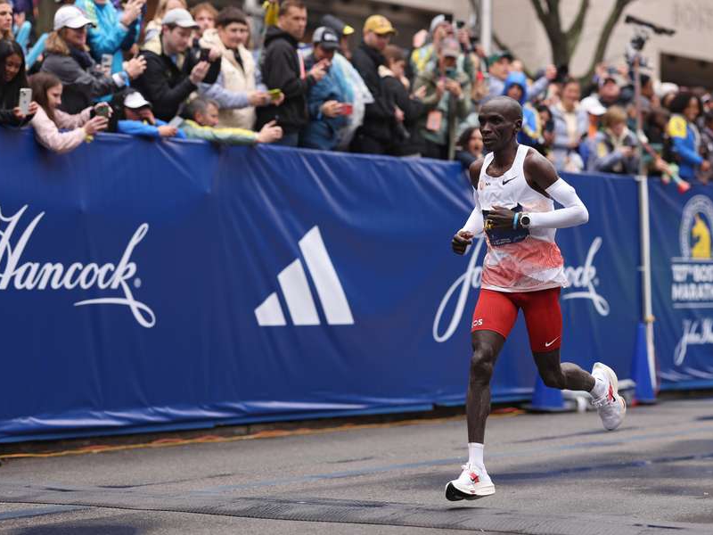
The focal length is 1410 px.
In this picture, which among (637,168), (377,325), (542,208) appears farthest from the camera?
(637,168)

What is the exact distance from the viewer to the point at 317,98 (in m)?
12.5

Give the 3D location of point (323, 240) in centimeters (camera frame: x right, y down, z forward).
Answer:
(-29, -23, 1220)

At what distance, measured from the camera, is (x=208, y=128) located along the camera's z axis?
11.5 meters

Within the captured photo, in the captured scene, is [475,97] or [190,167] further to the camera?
[475,97]

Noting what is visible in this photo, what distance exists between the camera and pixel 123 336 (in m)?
10.7

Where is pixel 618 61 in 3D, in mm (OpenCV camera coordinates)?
(5448, -4283, 29304)

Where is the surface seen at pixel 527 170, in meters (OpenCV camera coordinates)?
(0.94, -0.53, 7.75)

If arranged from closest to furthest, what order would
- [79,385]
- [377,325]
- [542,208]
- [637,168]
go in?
1. [542,208]
2. [79,385]
3. [377,325]
4. [637,168]

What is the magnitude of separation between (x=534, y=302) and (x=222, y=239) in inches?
162

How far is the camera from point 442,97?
13.8 meters

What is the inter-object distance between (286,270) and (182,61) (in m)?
1.94

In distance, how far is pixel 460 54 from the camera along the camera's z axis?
47.3 feet

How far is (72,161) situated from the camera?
34.0 ft

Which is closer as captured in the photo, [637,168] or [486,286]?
[486,286]

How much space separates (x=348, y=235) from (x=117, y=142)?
2.55 m

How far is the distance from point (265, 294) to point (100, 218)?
1752 mm

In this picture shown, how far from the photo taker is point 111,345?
1059 cm

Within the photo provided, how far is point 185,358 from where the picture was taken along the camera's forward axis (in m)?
11.1

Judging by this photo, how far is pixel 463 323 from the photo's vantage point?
44.6 feet

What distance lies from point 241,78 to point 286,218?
1257mm

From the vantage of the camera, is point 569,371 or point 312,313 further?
point 312,313

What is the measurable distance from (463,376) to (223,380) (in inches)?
118
